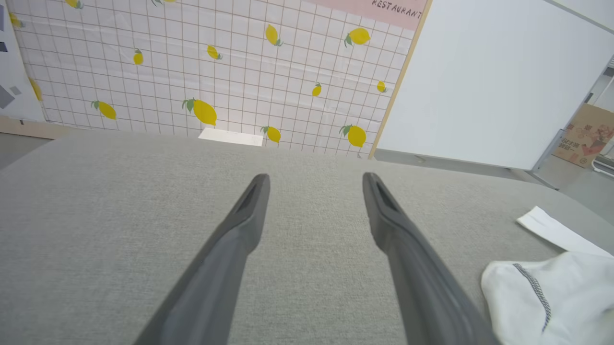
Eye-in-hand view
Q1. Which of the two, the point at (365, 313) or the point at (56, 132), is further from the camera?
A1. I'd go with the point at (56, 132).

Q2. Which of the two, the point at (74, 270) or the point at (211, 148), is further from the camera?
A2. I'd go with the point at (211, 148).

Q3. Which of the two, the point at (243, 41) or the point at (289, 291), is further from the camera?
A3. I'd go with the point at (243, 41).

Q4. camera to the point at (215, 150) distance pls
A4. About 14.5 in from the camera.

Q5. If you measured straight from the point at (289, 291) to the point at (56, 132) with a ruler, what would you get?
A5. I'd say 44.6 in.

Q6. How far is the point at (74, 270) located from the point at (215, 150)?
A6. About 8.9 in apart.

